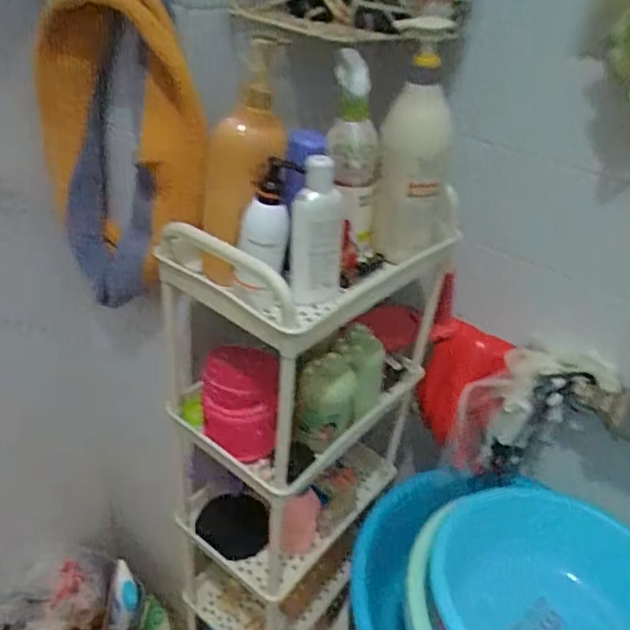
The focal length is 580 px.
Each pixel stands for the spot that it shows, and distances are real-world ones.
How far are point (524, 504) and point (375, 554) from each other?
0.244m

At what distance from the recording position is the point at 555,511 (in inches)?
34.15

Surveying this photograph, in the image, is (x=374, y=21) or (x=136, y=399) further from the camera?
(x=136, y=399)

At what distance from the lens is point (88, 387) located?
3.121 feet

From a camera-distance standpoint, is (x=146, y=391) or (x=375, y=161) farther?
(x=146, y=391)

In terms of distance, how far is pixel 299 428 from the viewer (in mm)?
708

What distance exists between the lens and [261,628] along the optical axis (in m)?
0.975

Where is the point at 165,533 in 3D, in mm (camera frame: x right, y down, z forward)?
(-296, 432, 1140)

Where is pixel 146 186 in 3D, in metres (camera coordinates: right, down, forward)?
(-0.186, -0.141, 0.637)

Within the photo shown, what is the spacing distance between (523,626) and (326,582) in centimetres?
37.3

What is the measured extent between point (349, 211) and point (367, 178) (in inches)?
1.84

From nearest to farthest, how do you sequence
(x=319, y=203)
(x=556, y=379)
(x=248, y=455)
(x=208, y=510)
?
(x=319, y=203) → (x=248, y=455) → (x=556, y=379) → (x=208, y=510)

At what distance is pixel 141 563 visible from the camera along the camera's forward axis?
1.141 meters

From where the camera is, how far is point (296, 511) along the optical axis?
896 mm

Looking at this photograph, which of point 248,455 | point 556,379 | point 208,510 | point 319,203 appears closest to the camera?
point 319,203

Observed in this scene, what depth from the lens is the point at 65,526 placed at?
110.3 cm

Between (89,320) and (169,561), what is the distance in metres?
0.558

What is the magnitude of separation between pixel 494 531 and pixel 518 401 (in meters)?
0.198

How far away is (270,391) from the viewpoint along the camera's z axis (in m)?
0.686

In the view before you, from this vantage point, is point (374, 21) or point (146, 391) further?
point (146, 391)

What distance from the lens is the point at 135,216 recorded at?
0.694m

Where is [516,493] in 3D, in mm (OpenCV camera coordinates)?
(305, 270, 873)

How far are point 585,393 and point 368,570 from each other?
1.399ft
